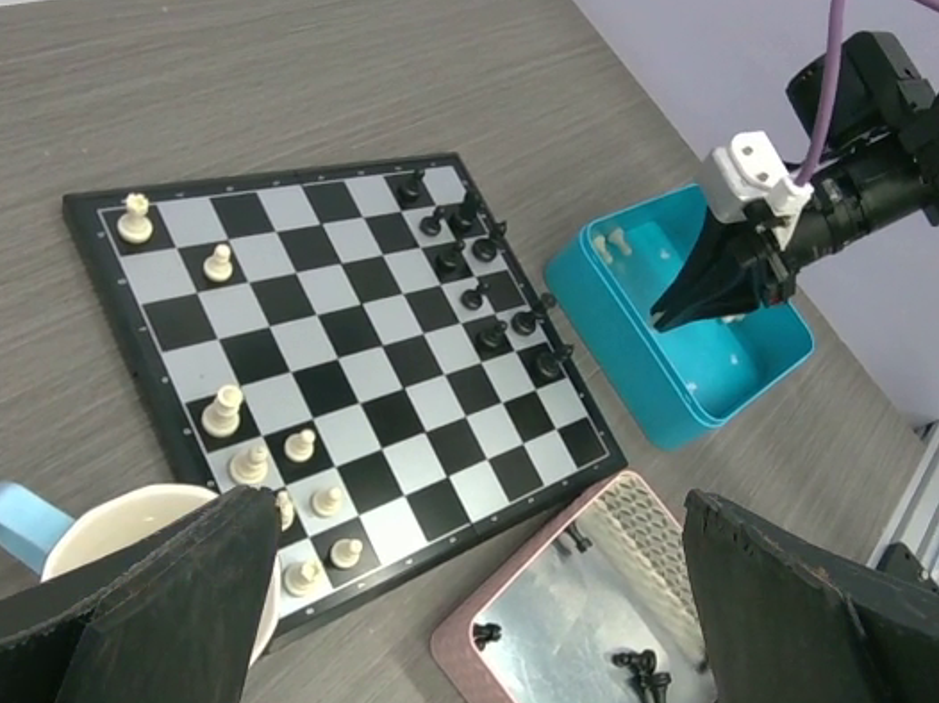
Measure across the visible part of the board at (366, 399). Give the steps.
Physical size ~ 27.7 cm
Opposite edges: (255, 176), (446, 559)
Size in the image = sqrt((446 - 255)**2 + (559 - 176)**2) = 428 px
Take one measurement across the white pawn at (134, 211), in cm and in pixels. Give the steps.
Physical size ~ 2.8 cm
Opposite edges: (134, 193), (134, 243)
Size in the image = 243 - 193 = 50 px
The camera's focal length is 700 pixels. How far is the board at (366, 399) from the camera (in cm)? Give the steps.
Distance = focal length * physical size / size in the image = 700 * 27.7 / 428 = 45.3 cm
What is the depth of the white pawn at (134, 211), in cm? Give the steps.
Distance = focal length * physical size / size in the image = 700 * 2.8 / 50 = 39.2 cm
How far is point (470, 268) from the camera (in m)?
0.51
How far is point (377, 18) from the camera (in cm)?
59.6
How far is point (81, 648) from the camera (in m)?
0.08
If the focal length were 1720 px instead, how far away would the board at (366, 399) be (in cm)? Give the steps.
Distance = focal length * physical size / size in the image = 1720 * 27.7 / 428 = 111.3 cm
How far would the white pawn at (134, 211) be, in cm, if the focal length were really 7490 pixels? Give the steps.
Distance = focal length * physical size / size in the image = 7490 * 2.8 / 50 = 419.4 cm
